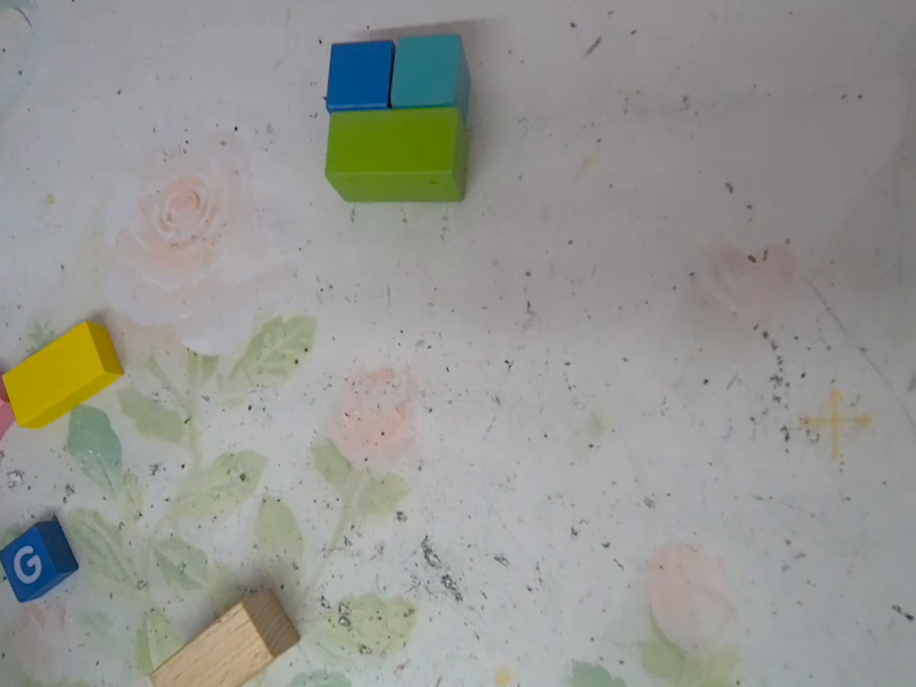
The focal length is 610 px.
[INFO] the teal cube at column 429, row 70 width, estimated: 3.4 cm
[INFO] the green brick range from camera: 27.3 cm
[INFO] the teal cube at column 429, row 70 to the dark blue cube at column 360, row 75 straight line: 3.2 cm
